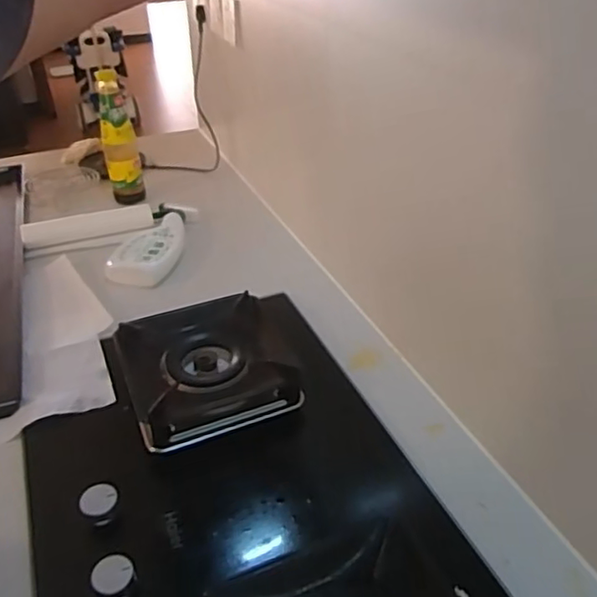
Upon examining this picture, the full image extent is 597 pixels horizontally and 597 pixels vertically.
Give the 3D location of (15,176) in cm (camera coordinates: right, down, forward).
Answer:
(-62.0, -26.9, 128.2)

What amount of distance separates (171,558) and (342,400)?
0.996ft

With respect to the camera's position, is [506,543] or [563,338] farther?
[563,338]

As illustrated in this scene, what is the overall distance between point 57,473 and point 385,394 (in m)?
0.413

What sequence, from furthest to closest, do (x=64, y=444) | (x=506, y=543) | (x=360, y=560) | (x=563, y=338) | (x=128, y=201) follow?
(x=128, y=201), (x=563, y=338), (x=64, y=444), (x=506, y=543), (x=360, y=560)

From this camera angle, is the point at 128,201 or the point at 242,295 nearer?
the point at 242,295

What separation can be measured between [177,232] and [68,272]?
197 millimetres

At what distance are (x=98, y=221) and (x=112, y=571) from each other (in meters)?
0.710

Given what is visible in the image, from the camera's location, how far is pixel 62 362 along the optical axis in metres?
0.794

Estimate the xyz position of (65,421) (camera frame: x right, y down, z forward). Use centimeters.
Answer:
(-28.4, 15.0, 71.3)

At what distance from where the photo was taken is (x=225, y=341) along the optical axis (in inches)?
31.52

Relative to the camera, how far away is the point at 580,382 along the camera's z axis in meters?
0.750

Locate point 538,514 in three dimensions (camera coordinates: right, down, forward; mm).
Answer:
(254, 229, 621)

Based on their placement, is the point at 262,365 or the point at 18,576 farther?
the point at 262,365

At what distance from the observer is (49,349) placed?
2.658 feet

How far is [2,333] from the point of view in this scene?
895 mm

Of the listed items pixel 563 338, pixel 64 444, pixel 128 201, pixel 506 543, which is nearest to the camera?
pixel 506 543

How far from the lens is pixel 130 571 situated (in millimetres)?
526

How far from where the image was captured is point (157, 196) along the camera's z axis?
1.270 metres

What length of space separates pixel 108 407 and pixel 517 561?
49.6cm

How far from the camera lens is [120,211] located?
3.618 ft

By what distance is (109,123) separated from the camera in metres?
1.115

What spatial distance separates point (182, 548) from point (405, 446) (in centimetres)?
28.2
